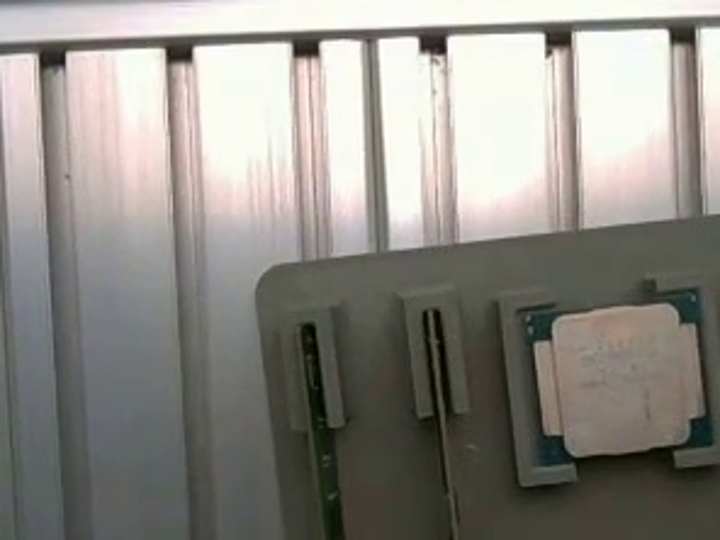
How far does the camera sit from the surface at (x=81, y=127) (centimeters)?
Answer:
31.0cm
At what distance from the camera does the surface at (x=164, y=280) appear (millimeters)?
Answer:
306mm
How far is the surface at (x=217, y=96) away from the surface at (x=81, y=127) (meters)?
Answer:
0.044m
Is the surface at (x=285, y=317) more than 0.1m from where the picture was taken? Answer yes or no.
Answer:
Yes
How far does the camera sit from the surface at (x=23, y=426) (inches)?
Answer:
12.0in
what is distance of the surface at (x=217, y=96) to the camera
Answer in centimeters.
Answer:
30.9cm
